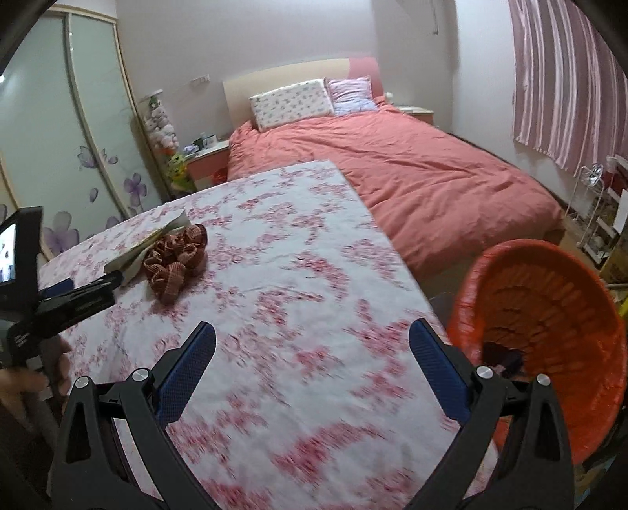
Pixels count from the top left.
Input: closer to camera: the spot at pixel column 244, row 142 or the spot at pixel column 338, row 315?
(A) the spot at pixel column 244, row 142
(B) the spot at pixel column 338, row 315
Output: B
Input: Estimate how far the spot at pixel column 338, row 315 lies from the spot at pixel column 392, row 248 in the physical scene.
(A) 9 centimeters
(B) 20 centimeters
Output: A
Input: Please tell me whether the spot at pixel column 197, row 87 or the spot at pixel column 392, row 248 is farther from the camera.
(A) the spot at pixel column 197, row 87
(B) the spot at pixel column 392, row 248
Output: A
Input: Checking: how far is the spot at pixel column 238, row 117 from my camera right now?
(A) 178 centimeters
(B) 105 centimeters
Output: A
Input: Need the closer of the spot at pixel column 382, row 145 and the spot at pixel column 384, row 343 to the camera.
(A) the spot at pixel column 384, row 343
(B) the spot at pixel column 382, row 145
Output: A
